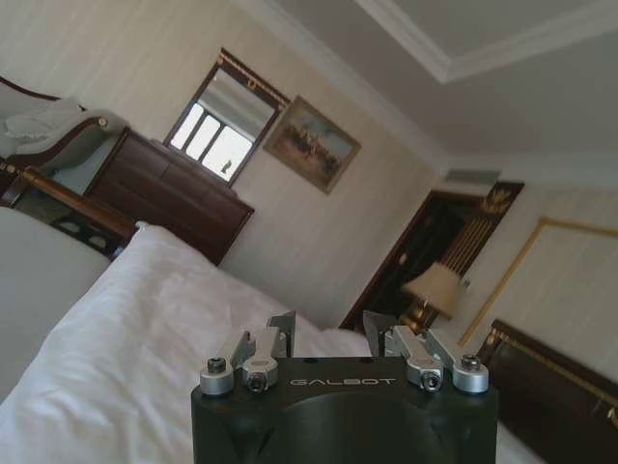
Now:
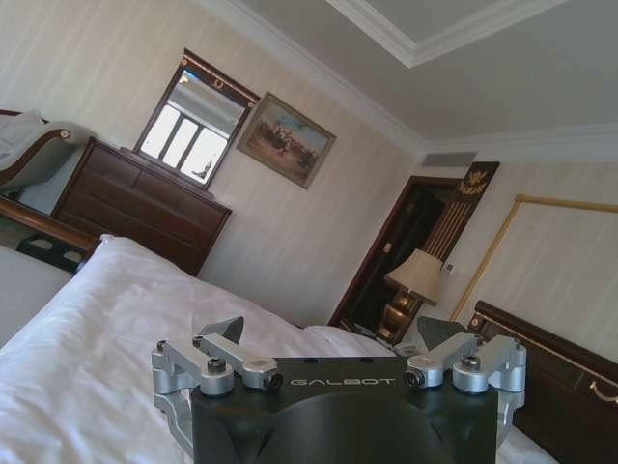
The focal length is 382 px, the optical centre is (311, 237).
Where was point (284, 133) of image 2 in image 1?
[310, 138]
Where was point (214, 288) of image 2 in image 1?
[243, 283]
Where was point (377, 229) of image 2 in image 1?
[393, 240]
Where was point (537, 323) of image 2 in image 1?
[555, 345]
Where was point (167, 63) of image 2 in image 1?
[203, 60]
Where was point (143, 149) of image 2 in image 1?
[172, 142]
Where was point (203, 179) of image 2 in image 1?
[226, 176]
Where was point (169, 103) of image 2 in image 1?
[198, 99]
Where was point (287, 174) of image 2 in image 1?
[310, 178]
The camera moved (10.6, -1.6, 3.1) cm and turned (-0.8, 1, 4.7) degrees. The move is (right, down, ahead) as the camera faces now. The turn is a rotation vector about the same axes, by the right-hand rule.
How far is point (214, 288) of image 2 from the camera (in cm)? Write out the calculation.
Match in image 1: (243, 283)
Lens distortion: small
Without the rotation = (243, 283) rotated by (0.8, -1, -4.7) degrees = (240, 283)
Parallax in x = 240 − 214 = 26 px
Pixels from centre = 240 − 311 = -71 px
Depth = (focal length × move right − pixels from centre × move ahead) / parallax = (382 × 10.6 − (-71) × 3.1) / 26 = (4049.2 − (-220.1)) / 26 = 4269.3 / 26 = 164.2 cm
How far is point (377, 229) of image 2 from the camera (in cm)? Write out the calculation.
Match in image 1: (393, 240)
Lens distortion: small
Without the rotation = (393, 240) rotated by (0.8, -1, -4.7) degrees = (386, 228)
Parallax in x = 386 − 377 = 9 px, too small to triangulate
Depth by eye ≈ 413.5 cm
